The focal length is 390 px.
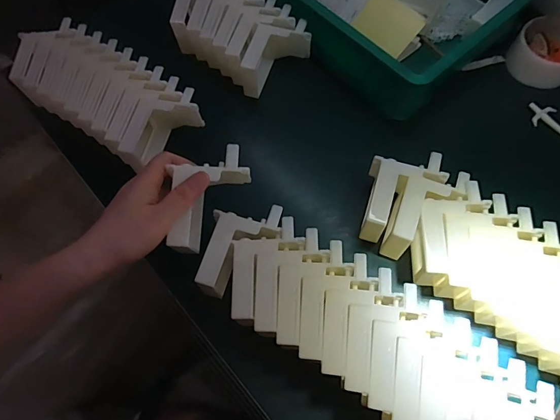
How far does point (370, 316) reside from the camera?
354 millimetres

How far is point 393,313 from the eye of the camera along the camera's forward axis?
1.165ft

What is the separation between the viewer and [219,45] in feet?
1.598

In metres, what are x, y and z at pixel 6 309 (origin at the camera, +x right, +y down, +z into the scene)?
(-0.207, 0.076, 0.290)

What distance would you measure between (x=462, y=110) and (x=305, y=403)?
1.485ft

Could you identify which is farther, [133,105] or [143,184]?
[133,105]

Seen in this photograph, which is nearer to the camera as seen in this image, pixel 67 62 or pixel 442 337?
pixel 442 337

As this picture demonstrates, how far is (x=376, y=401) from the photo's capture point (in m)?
0.327

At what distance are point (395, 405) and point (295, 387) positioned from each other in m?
0.100

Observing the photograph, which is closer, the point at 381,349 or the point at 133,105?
the point at 381,349

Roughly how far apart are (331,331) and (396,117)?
0.907 feet

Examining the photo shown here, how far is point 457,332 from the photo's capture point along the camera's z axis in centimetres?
36.0

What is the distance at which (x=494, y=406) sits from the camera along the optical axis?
33.1cm

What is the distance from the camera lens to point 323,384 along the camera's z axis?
1.251 feet

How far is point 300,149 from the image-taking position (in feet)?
2.140

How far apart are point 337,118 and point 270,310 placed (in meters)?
0.358

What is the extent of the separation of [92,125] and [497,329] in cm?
49.2

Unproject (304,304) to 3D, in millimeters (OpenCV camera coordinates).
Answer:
(22, 87, 360)

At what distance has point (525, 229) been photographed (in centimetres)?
38.7

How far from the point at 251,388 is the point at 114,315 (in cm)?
33.6

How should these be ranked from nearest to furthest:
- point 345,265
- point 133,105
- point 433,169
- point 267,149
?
point 345,265
point 433,169
point 133,105
point 267,149

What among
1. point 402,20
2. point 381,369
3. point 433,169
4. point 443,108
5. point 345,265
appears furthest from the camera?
point 443,108

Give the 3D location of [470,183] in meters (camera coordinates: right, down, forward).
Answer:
(0.197, -0.027, 0.407)
